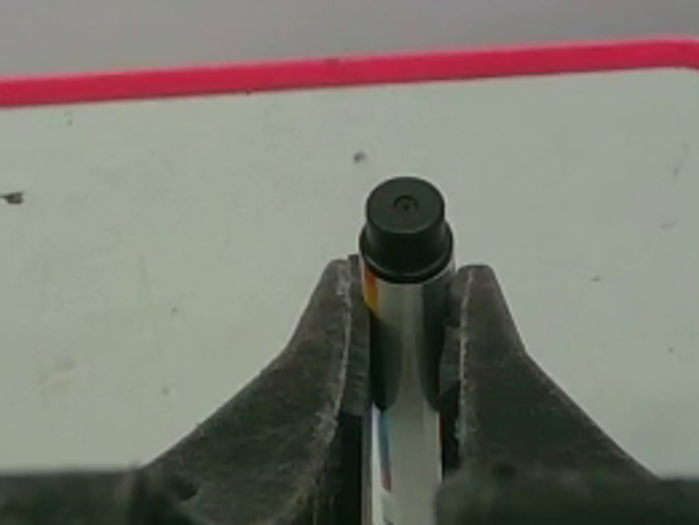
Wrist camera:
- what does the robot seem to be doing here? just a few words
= gripping a marker
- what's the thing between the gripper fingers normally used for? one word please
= writing
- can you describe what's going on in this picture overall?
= a dark two-fingered gripper is holding a marker-like object with a black end and a pale body. behind it is a pale, slightly marked surface with a bright pinkish-red edge, and there's a plain grey area beyond that.
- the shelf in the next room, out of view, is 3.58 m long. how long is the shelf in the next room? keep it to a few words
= 3.58 m
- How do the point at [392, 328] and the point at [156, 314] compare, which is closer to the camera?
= point at [392, 328]
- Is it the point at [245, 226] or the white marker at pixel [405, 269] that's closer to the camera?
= white marker at pixel [405, 269]
